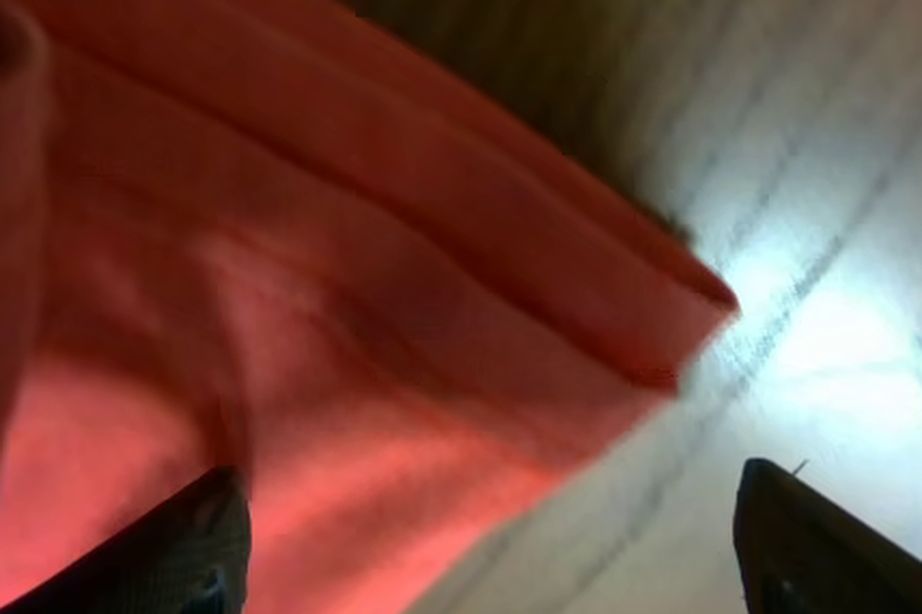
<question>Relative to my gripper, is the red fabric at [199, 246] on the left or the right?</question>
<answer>left</answer>
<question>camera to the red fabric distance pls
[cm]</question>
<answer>9.6</answer>
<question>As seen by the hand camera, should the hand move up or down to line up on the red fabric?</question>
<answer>up</answer>
